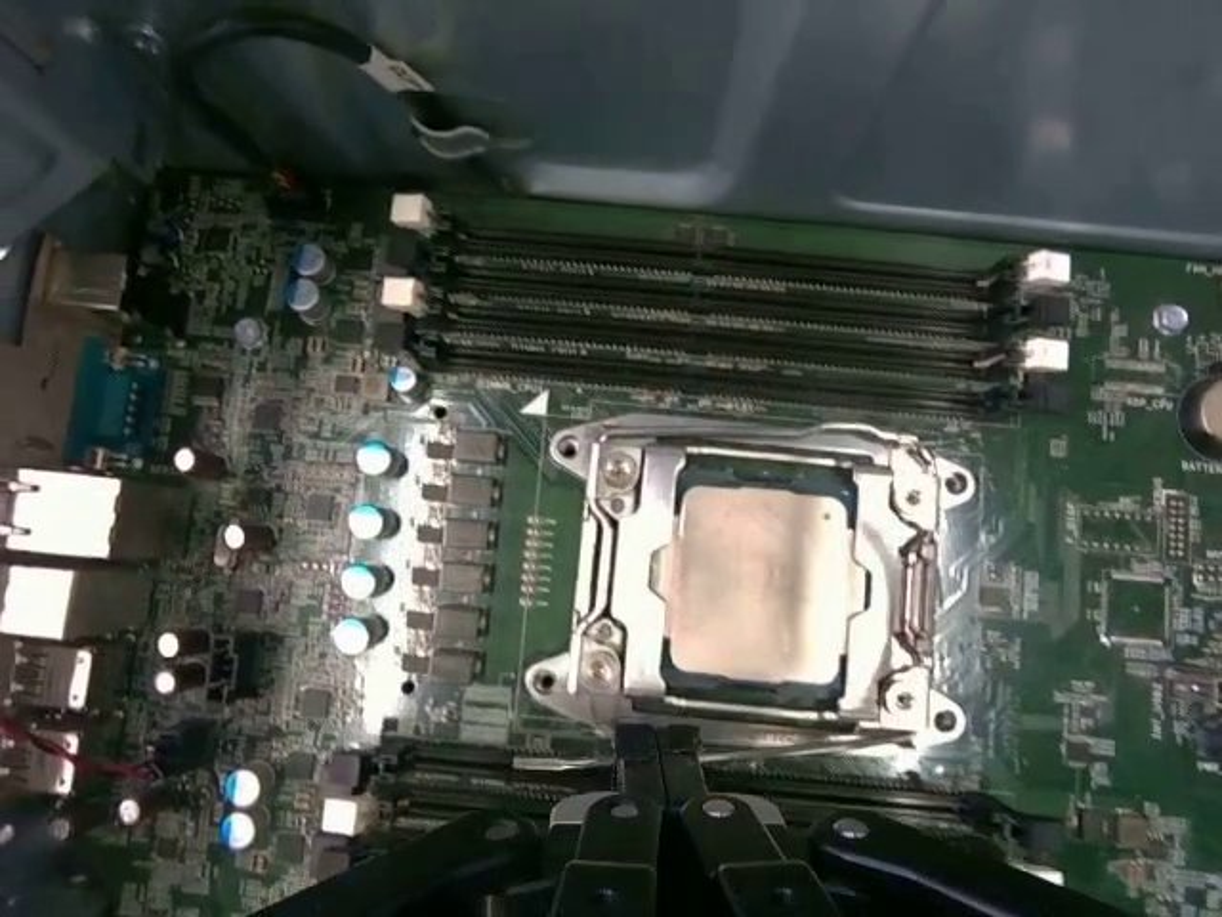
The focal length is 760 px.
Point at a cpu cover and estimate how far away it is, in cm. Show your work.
Pixel: (615, 556)
Opposite edges: (578, 578), (938, 594)
Size in the image = √((938 - 578)² + (594 - 578)²) = 360 px
Physical size ≈ 8.4 cm
Depth = focal length · physical size / size in the image = 760 · 8.4 / 360 = 17.7 cm
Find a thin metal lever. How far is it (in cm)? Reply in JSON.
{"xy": [776, 747], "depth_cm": 17.5}
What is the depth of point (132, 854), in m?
0.17
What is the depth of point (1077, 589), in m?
0.18
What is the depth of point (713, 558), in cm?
17.4
